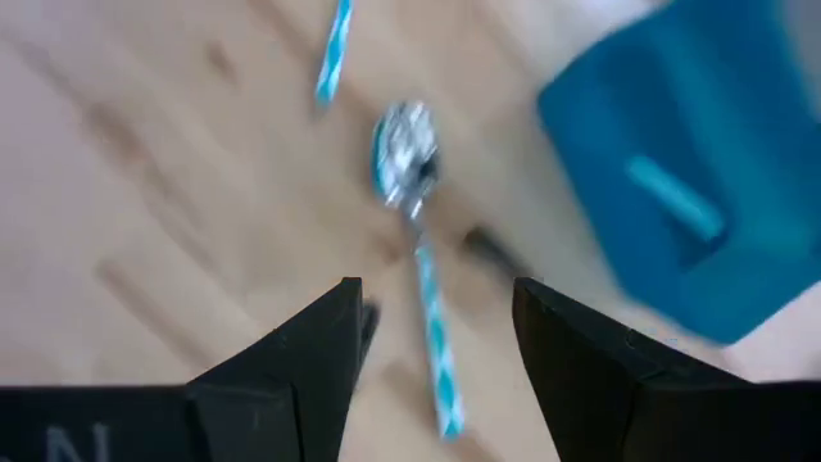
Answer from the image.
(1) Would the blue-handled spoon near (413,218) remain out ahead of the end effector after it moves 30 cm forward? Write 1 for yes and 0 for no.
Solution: 0
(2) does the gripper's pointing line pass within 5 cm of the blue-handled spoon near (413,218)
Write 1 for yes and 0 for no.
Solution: 1
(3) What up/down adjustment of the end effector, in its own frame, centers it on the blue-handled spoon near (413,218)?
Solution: down by 3.0 cm
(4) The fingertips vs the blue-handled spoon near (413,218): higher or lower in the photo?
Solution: lower
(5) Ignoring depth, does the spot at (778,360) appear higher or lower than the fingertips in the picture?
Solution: lower
